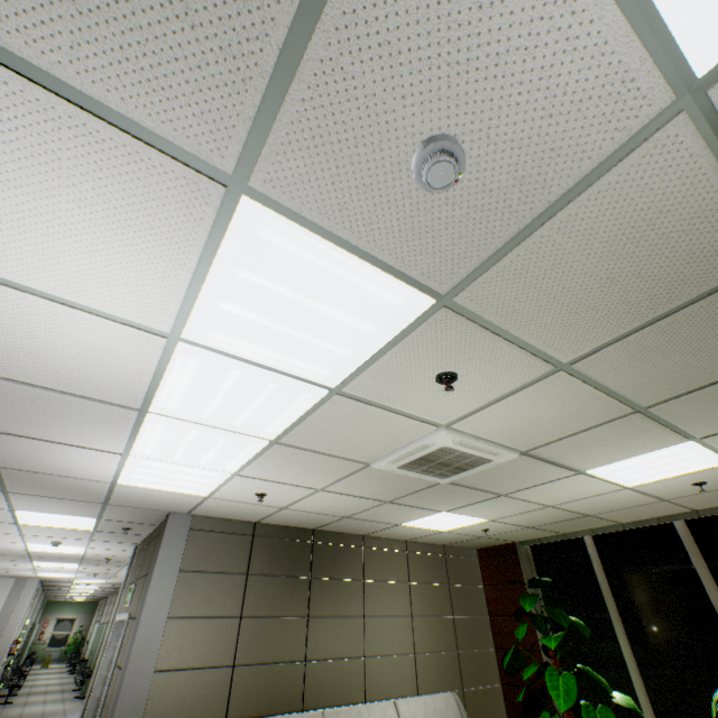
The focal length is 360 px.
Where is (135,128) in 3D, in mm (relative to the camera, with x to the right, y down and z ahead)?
(-695, -716, 1114)

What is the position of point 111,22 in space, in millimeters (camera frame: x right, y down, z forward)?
(-626, -850, 908)

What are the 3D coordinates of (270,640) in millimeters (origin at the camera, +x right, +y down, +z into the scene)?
(-1194, 3810, 4867)

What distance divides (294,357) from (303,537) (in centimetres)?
475

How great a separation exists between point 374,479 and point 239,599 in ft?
9.34

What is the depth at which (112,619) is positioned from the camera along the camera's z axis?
20.8 ft

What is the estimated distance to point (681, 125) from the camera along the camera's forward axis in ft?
3.63

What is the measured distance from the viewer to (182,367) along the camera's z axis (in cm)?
214

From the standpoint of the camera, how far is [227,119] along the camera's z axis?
42.7 inches

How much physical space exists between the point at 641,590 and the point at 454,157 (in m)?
7.23

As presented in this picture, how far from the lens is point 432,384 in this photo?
7.61ft

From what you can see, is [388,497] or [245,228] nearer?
[245,228]

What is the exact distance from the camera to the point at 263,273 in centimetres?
157

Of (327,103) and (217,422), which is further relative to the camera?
(217,422)

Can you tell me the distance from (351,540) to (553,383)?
5.13m

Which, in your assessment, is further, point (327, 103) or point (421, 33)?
point (327, 103)

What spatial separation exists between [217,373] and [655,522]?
22.1ft

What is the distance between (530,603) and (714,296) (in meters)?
5.58

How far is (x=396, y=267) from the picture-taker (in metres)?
1.55

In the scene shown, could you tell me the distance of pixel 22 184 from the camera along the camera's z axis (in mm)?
1240

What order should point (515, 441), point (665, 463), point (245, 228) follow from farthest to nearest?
point (665, 463) > point (515, 441) > point (245, 228)

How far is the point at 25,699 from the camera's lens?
1202 centimetres

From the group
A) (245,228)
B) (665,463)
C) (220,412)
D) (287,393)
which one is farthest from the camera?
(665,463)
